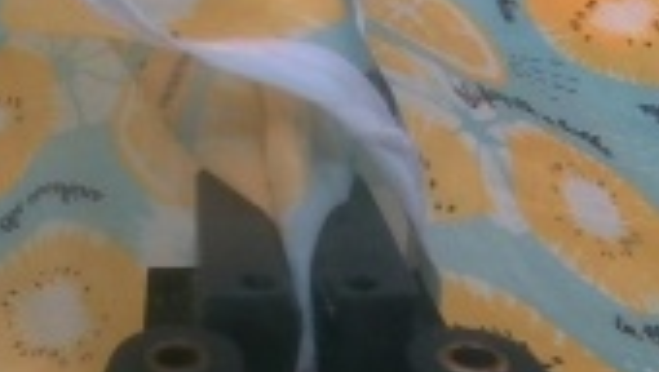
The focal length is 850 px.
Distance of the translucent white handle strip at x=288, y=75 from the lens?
Roughly 3.9 in.
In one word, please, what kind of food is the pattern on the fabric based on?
Fruit
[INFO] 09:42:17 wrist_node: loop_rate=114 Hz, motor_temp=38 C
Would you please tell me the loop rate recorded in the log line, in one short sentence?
The recorded loop rate is 114 Hz.
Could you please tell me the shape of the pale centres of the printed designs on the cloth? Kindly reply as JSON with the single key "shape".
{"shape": "round"}
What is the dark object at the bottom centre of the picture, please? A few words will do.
A black gripper's jaws
